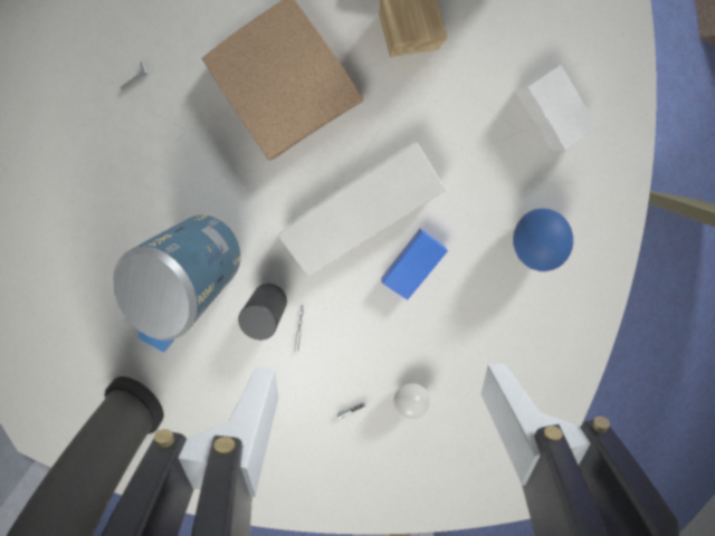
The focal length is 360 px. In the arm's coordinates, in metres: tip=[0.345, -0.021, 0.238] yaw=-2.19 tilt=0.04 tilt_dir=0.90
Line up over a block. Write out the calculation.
Block: at (362, 209)
Spot straight below the gripper: (371, 225)
Offset right in the picture ≈ -0.007 m
Offset up in the picture ≈ 0.013 m
Picture right, in the arm's axes = (cos(yaw), sin(yaw)) = (cos(-2.19), sin(-2.19)) = (-0.580, -0.814)
Picture up, in the arm's axes = (-sin(yaw), cos(yaw)) = (0.814, -0.580)
Move = offset right × picture right + offset up × picture up = -0.007 × (-0.580, -0.814) + 0.013 × (0.814, -0.580) = (0.015, -0.002) m
Target = tip + move = (0.345, -0.021) + (0.015, -0.002) = (0.360, -0.023) m
Distance to move = √(0.015² + (-0.002)²) = 0.015 m
Lined up to begin with (within 0.02 m)? 0.015 < 0.02, so yes
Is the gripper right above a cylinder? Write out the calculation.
Cylinder: at (263, 312)
Spot straight below the gripper: (371, 225)
Offset right in the picture ≈ -0.090 m
Offset up in the picture ≈ -0.070 m
Picture right, in the arm's axes = (cos(yaw), sin(yaw)) = (cos(-2.19), sin(-2.19)) = (-0.580, -0.814)
Picture up, in the arm's axes = (-sin(yaw), cos(yaw)) = (0.814, -0.580)
Move = offset right × picture right + offset up × picture up = -0.090 × (-0.580, -0.814) + (-0.070) × (0.814, -0.580) = (-0.005, 0.114) m
Target = tip + move = (0.345, -0.021) + (-0.005, 0.114) = (0.340, 0.093) m
Distance to move = √((-0.005)² + 0.114²) = 0.114 m
Lined up (within 0.02 m)? 0.114 ≥ 0.02, so no
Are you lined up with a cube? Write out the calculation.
Cube: at (411, 26)
Spot straight below the gripper: (371, 225)
Offset right in the picture ≈ 0.027 m
Offset up in the picture ≈ 0.159 m
Picture right, in the arm's axes = (cos(yaw), sin(yaw)) = (cos(-2.19), sin(-2.19)) = (-0.580, -0.814)
Picture up, in the arm's axes = (-sin(yaw), cos(yaw)) = (0.814, -0.580)
Move = offset right × picture right + offset up × picture up = 0.027 × (-0.580, -0.814) + 0.159 × (0.814, -0.580) = (0.114, -0.114) m
Target = tip + move = (0.345, -0.021) + (0.114, -0.114) = (0.459, -0.135) m
Distance to move = √(0.114² + (-0.114)²) = 0.161 m
Lined up (within 0.02 m)? 0.161 ≥ 0.02, so no
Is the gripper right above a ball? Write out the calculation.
Ball: at (543, 239)
Spot straight below the gripper: (371, 225)
Offset right in the picture ≈ 0.140 m
Offset up in the picture ≈ -0.001 m
Picture right, in the arm's axes = (cos(yaw), sin(yaw)) = (cos(-2.19), sin(-2.19)) = (-0.580, -0.814)
Picture up, in the arm's axes = (-sin(yaw), cos(yaw)) = (0.814, -0.580)
Move = offset right × picture right + offset up × picture up = 0.140 × (-0.580, -0.814) + (-0.001) × (0.814, -0.580) = (-0.082, -0.113) m
Target = tip + move = (0.345, -0.021) + (-0.082, -0.113) = (0.263, -0.134) m
Distance to move = √((-0.082)² + (-0.113)²) = 0.140 m
Lined up (within 0.02 m)? 0.140 ≥ 0.02, so no
